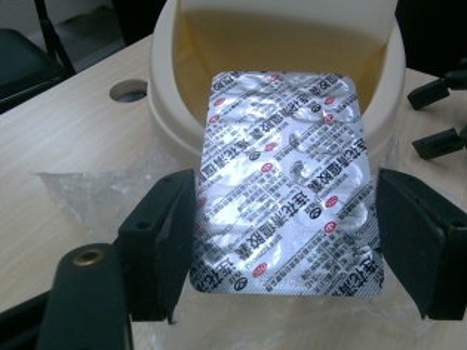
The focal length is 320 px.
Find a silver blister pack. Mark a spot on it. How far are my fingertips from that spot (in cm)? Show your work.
Where the fingertips would meet: pixel (282, 193), depth ~ 11.4 cm
Silver blister pack: pixel (286, 239), depth ~ 9.3 cm
Forward = object depth - fingertip depth = 9.3 - 11.4 = -2.1 cm
Right of the fingertips ~ 0.0 cm
Down from the fingertips ~ 1.2 cm
Total distance = sqrt(forward**2 + right**2 + down**2) = sqrt((-2.1)**2 + 0.0**2 + 1.2**2) = 2.4 cm
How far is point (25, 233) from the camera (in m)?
0.262
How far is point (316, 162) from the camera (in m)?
0.104
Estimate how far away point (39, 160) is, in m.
0.315
